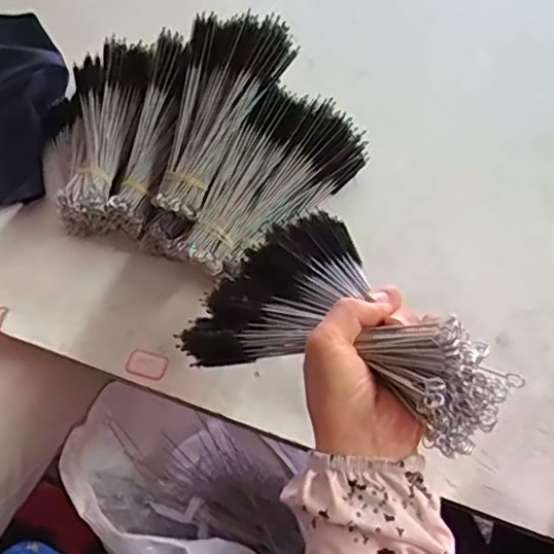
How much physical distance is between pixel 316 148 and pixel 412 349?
0.303 metres

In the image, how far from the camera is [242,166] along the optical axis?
1.832ft

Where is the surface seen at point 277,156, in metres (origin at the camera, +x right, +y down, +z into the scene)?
(0.000, -0.115, 0.563)

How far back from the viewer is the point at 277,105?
1.871 feet

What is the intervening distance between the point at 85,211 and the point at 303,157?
215mm

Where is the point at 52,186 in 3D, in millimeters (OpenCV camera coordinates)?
(-256, -103, 674)

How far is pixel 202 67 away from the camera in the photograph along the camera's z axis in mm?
572

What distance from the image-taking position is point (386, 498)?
0.297 m

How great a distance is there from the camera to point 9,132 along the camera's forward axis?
0.707 m

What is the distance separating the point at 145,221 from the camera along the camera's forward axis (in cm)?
58.2

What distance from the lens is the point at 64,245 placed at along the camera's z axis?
2.085ft

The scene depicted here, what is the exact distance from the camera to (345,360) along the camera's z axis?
0.326 meters

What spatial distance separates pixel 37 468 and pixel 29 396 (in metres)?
0.083

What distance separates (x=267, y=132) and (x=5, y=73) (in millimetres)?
411

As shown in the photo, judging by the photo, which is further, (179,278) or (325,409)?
(179,278)

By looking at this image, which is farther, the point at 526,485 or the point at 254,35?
the point at 254,35

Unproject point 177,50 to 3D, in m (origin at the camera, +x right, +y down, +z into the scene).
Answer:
(-0.097, -0.220, 0.576)

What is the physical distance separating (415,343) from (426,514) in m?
0.089

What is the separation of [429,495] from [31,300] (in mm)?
445

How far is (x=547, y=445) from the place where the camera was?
0.469m

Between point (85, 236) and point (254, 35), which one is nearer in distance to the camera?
point (254, 35)

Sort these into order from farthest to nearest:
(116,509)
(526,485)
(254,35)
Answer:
(116,509), (254,35), (526,485)

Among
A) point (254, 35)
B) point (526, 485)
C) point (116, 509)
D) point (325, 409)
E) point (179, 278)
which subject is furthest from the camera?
point (116, 509)
